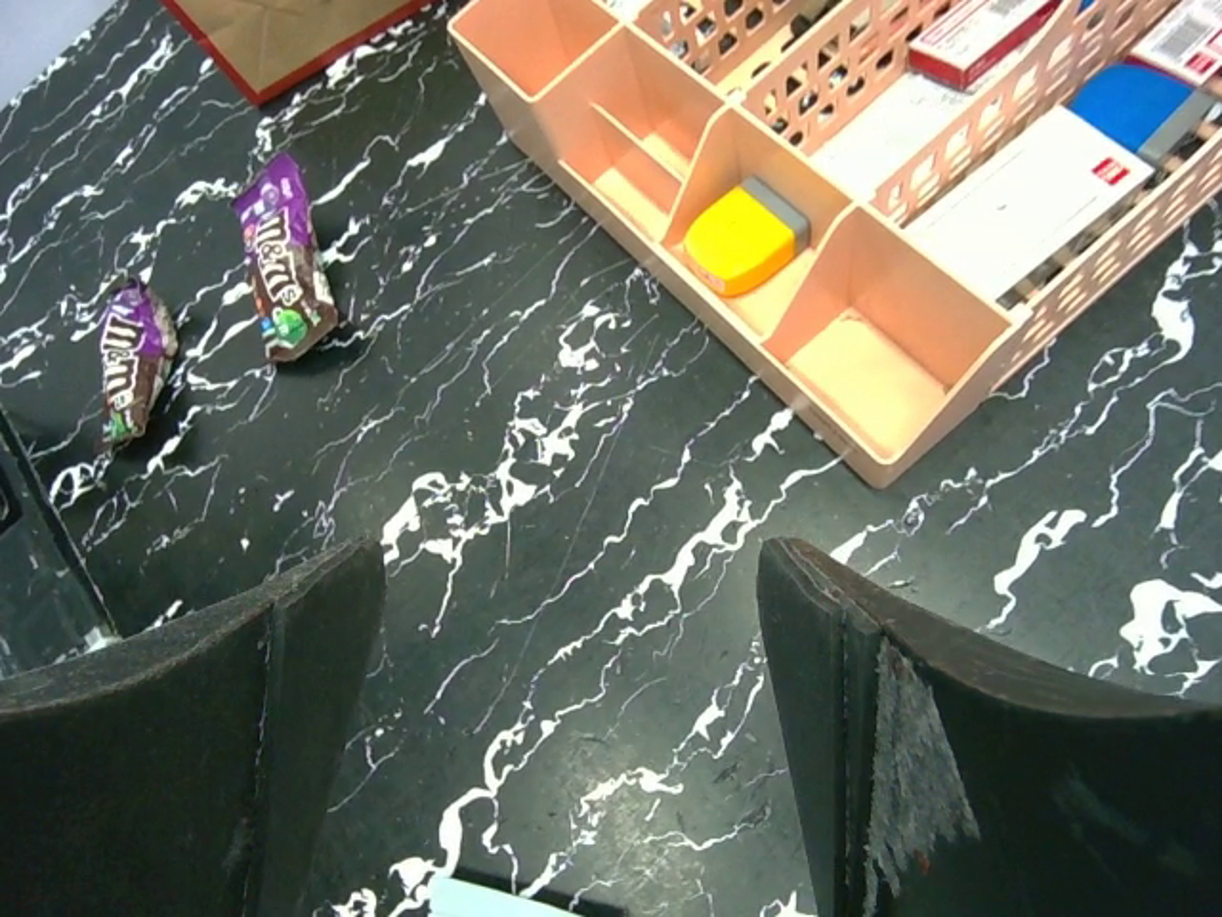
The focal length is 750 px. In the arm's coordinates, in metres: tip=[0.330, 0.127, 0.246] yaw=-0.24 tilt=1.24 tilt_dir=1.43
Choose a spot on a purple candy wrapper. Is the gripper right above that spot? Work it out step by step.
Purple candy wrapper: pixel (294, 304)
Spot straight below the gripper: (715, 657)
Gap right in the picture ≈ -0.244 m
Gap up in the picture ≈ 0.217 m
Picture right, in the arm's axes = (cos(yaw), sin(yaw)) = (cos(-0.24), sin(-0.24)) = (0.971, -0.238)
Picture up, in the arm's axes = (-sin(yaw), cos(yaw)) = (0.238, 0.971)
Move = gap right × picture right + gap up × picture up = -0.244 × (0.971, -0.238) + 0.217 × (0.238, 0.971) = (-0.185, 0.269) m
New position = tip + move = (0.330, 0.127) + (-0.185, 0.269) = (0.145, 0.396) m
Length of the move = √((-0.185)² + 0.269²) = 0.326 m
Lined up (within 0.02 m)? 0.326 ≥ 0.02, so no
